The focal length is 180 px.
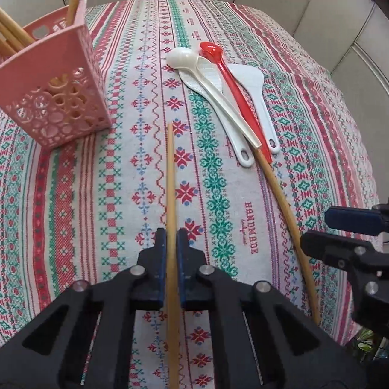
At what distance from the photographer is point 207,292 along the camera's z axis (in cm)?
7.1

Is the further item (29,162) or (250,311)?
(29,162)

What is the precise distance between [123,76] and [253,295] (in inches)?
8.22

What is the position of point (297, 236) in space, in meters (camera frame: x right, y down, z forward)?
(0.084, 0.034, 0.130)

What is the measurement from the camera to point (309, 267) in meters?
0.126

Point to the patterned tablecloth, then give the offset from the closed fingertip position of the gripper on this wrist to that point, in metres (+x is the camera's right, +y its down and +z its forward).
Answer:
(74,194), offset (-0.074, -0.031, -0.011)

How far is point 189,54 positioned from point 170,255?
0.648 feet

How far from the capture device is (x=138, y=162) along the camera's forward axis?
0.435ft

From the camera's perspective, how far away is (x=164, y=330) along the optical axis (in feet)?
0.342

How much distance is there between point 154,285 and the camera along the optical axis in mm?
71

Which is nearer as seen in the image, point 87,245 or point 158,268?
point 158,268

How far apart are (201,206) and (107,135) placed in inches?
3.77

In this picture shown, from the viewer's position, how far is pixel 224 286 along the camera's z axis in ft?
0.223

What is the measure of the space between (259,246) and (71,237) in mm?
141

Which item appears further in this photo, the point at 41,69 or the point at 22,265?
the point at 22,265

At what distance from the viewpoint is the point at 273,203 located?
0.138 meters

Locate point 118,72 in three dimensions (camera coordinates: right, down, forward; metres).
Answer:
(-0.077, -0.130, 0.152)

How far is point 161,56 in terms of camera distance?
0.556 feet
